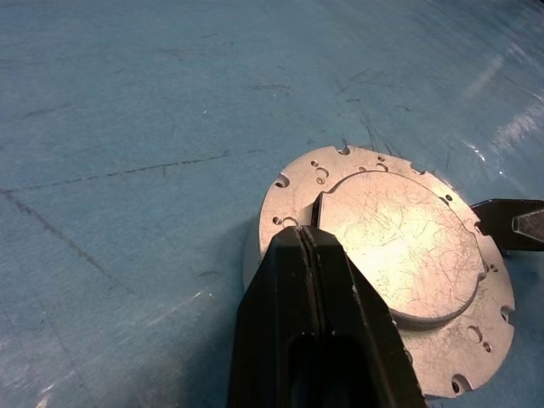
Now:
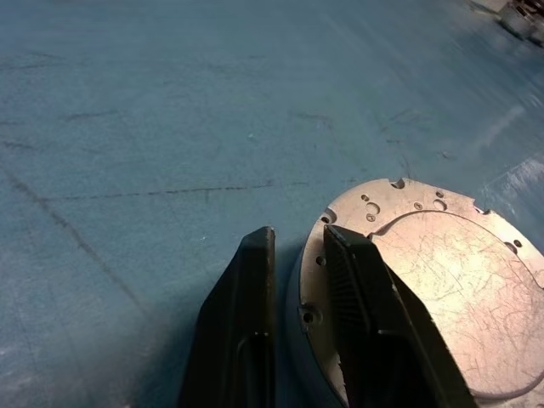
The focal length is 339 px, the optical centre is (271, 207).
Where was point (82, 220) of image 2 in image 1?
[45, 205]
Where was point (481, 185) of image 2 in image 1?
[446, 133]
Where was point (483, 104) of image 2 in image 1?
[450, 54]
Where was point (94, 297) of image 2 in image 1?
[63, 269]
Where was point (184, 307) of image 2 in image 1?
[147, 270]
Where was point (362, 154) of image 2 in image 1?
[320, 116]
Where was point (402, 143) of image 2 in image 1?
[362, 101]
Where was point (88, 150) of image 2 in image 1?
[46, 142]
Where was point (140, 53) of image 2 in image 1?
[90, 47]
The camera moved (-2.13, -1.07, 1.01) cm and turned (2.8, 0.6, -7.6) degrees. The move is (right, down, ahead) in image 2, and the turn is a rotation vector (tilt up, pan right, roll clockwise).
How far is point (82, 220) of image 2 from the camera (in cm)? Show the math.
In image 1: (45, 205)
Lens distortion: small
With the camera's turn undone = (45, 205) rotated by (-2.8, -0.6, 7.6) degrees = (41, 191)
Disparity in x = 41 - 82 = -41 px
Pixels from centre = 41 - 271 = -230 px
Depth = (focal length * move right - pixels from centre * move ahead) / disparity = (339 * (-2.13) - (-230) * 1.01) / (-41) = (-722.07 - (-232.3)) / (-41) = -489.77 / (-41) = 11.9 cm
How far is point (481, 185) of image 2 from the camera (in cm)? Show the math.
In image 1: (446, 133)
Lens distortion: small
With the camera's turn undone = (446, 133) rotated by (-2.8, -0.6, 7.6) degrees = (447, 174)
Disparity in x = 447 - 481 = -34 px
Pixels from centre = 447 - 271 = 176 px
Depth = (focal length * move right - pixels from centre * move ahead) / disparity = (339 * (-2.13) - 176 * 1.01) / (-34) = (-722.07 - 177.76) / (-34) = -899.83 / (-34) = 26.5 cm
